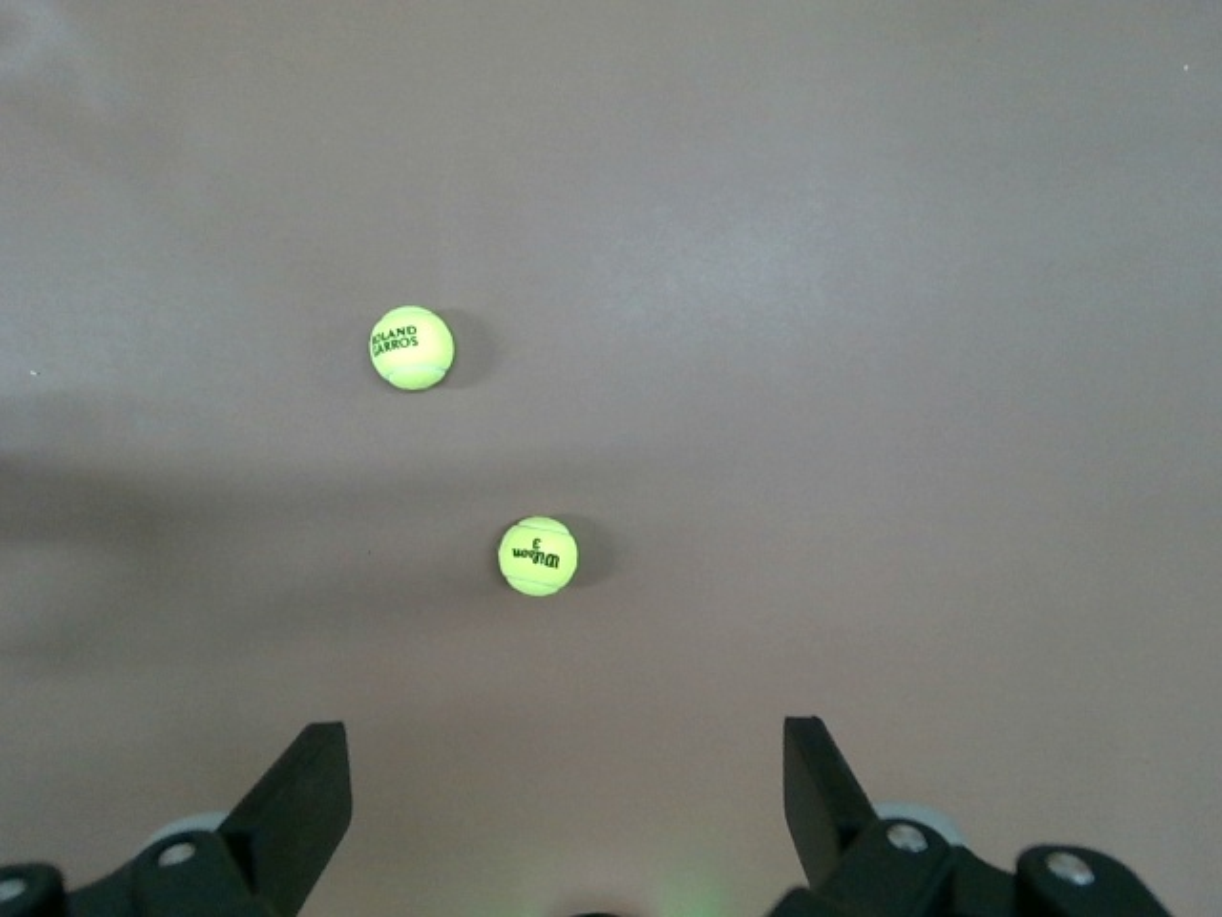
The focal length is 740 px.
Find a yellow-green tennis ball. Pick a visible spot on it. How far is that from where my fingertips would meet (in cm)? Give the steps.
Where the fingertips would meet: at (566, 730), depth ~ 16.4 cm
Yellow-green tennis ball: at (409, 342), depth ~ 59.0 cm
Forward = object depth - fingertip depth = 59.0 - 16.4 = 42.6 cm
Right of the fingertips ~ -15.4 cm
Down from the fingertips ~ -15.5 cm
Straight-line distance = sqrt(forward**2 + right**2 + down**2) = sqrt(42.6**2 + (-15.4)**2 + (-15.5)**2) = 47.9 cm
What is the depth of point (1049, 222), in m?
0.632
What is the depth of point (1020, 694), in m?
0.697
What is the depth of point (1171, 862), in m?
0.723
